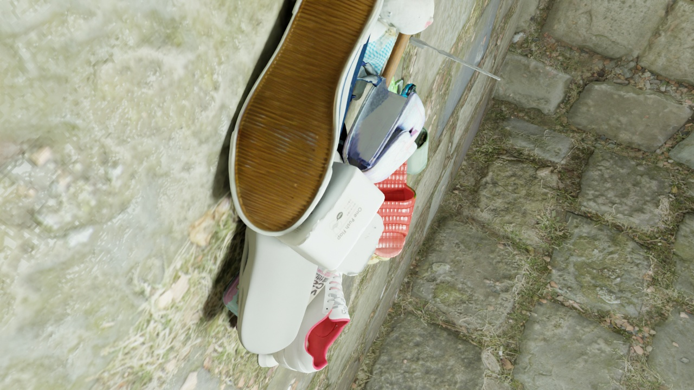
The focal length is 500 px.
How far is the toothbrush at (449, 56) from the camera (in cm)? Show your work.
Edges: (409, 39), (500, 78)
Actual size parallel to the image plane ~ 18.0 cm
Apparent size = sqrt((500 - 409)**2 + (78 - 39)**2) = 99 px
Distance from the camera = focal length * actual size / apparent size = 500 * 18.0 / 99 = 90.9 cm
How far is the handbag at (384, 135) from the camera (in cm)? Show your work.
Edges: (375, 75), (375, 183)
Actual size parallel to the image plane ~ 14.7 cm
Apparent size = 183 - 75 = 108 px
Distance from the camera = focal length * actual size / apparent size = 500 * 14.7 / 108 = 68.1 cm
